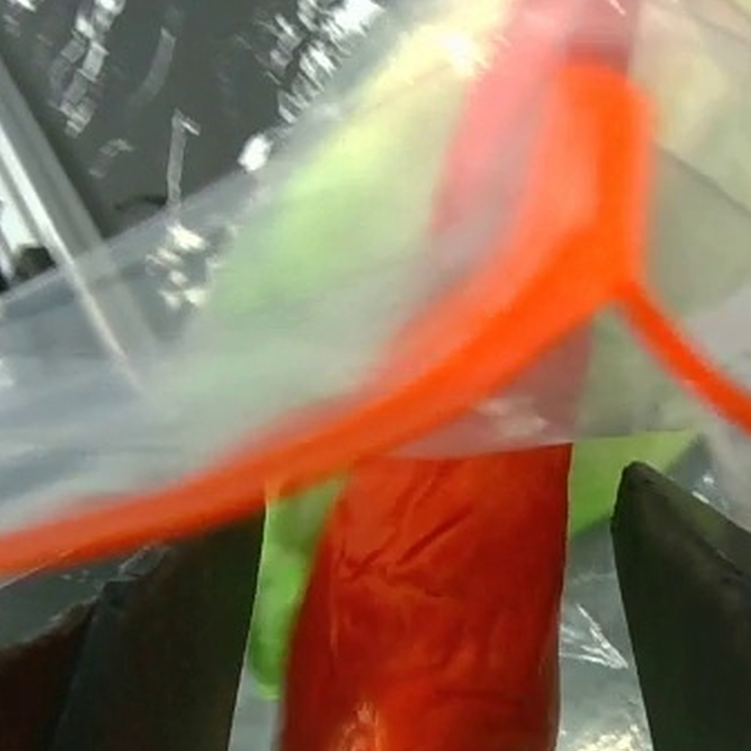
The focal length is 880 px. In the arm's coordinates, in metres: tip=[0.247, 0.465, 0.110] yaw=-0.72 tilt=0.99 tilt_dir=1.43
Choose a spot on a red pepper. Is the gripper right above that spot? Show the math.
Red pepper: pixel (423, 660)
Where the gripper would land: (429, 476)
Gap right in the image ≈ 0.022 m
Gap up in the image ≈ -0.017 m
Image right, in the arm's axes = (cos(yaw), sin(yaw)) = (cos(-0.72), sin(-0.72)) = (0.752, -0.659)
Image up, in the arm's axes = (-sin(yaw), cos(yaw)) = (0.659, 0.752)
Move = gap right × image right + gap up × image up = 0.022 × (0.752, -0.659) + (-0.017) × (0.659, 0.752) = (0.005, -0.027) m
New position = tip + move = (0.247, 0.465) + (0.005, -0.027) = (0.252, 0.438) m
Length of the move = √(0.005² + (-0.027)²) = 0.027 m
Lined up (within 0.02 m)? 0.027 ≥ 0.02, so no
